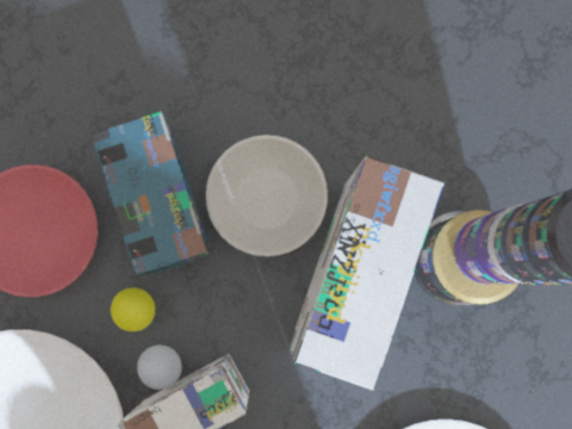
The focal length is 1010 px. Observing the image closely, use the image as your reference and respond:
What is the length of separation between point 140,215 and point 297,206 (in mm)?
155

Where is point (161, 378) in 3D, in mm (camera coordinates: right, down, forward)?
(-111, 146, 897)

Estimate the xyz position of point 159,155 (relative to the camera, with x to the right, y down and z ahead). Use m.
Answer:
(-0.110, -0.051, 0.874)

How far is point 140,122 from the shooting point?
0.88 m

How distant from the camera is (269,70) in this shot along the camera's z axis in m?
0.96

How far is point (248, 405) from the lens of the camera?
0.93m

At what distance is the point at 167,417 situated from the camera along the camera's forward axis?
76.3 centimetres

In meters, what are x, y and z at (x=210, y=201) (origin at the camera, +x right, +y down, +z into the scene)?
(-0.068, -0.011, 0.913)

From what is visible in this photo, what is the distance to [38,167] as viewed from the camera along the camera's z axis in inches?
36.31

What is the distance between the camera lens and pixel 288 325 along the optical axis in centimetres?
93.9

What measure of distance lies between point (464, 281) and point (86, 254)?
346mm

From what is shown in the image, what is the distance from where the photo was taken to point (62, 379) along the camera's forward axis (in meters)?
0.93

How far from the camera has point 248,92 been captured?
3.132 ft

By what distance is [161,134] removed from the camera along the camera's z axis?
0.88 metres
